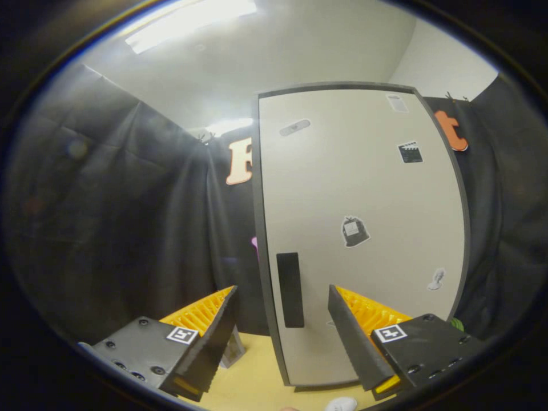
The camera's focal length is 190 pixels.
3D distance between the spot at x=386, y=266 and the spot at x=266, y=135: 31 centimetres.
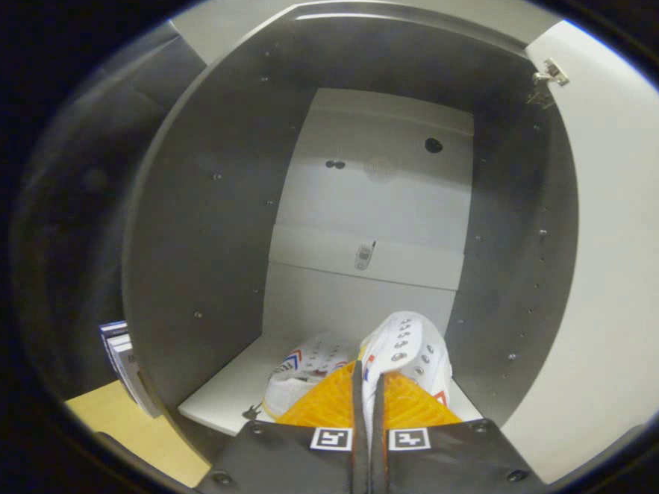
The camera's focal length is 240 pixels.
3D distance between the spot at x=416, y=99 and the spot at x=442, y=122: 9 centimetres.
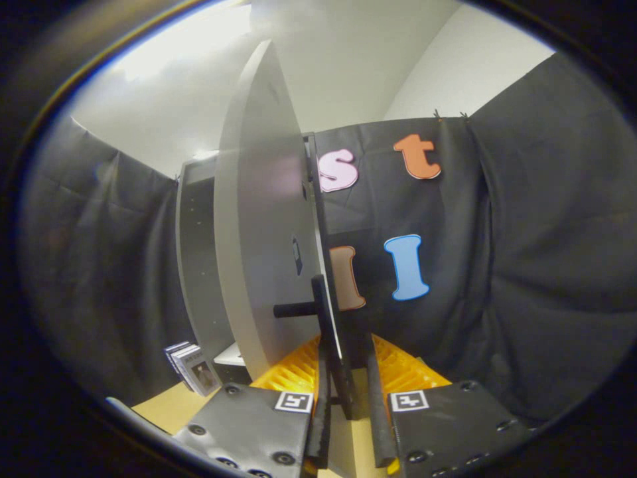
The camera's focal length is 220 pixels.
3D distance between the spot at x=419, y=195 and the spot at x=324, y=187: 42 centimetres.
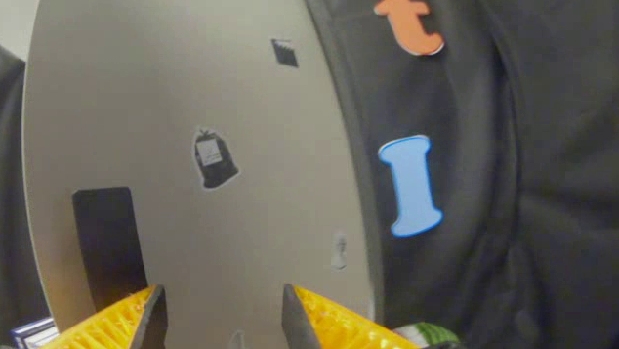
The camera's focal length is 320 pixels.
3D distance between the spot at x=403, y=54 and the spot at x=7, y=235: 130 centimetres.
